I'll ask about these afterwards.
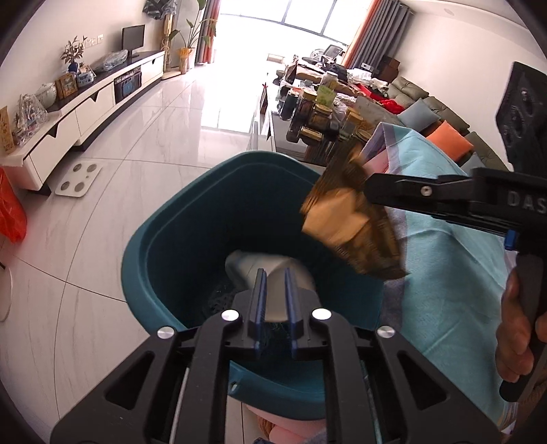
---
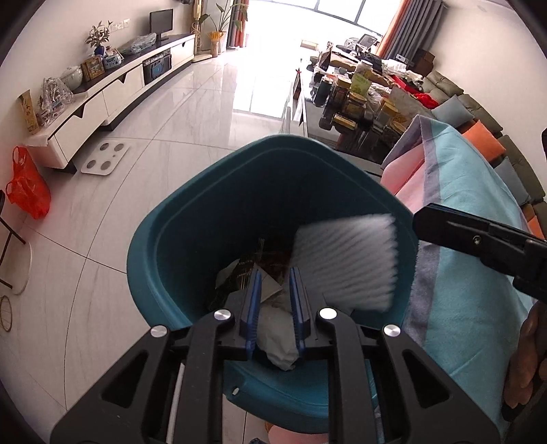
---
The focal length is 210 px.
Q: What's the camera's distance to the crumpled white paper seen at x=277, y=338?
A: 7.7 inches
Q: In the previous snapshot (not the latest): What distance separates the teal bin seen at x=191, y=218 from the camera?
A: 6.4 inches
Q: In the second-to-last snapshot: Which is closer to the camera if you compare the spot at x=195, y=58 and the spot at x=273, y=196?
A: the spot at x=273, y=196
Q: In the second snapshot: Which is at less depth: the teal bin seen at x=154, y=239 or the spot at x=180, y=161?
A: the teal bin seen at x=154, y=239
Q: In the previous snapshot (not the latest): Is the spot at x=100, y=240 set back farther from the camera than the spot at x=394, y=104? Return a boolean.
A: false
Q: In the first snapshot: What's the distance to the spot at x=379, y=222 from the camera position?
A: 5.0 inches
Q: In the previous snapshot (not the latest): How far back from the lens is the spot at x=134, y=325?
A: 21.6 inches
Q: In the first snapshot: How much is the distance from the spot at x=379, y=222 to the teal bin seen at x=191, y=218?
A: 5.5 inches
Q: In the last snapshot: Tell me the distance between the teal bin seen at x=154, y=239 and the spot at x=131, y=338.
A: 27.9 inches
